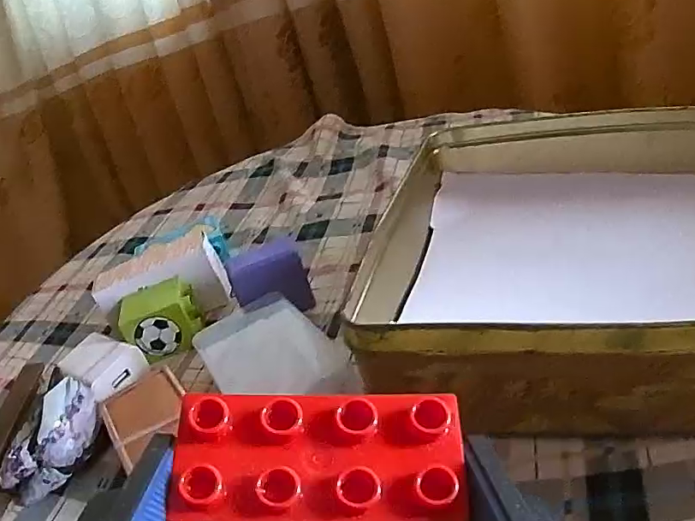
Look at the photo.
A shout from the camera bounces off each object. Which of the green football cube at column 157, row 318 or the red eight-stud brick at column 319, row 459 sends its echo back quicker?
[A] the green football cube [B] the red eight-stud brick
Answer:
B
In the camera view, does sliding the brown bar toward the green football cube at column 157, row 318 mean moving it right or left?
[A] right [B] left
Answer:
A
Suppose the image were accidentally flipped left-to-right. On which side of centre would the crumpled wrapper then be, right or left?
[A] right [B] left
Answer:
A
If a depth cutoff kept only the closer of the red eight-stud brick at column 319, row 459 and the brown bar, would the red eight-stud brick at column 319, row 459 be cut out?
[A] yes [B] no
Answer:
B
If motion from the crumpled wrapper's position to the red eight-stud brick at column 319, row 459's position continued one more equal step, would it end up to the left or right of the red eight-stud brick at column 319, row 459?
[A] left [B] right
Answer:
B
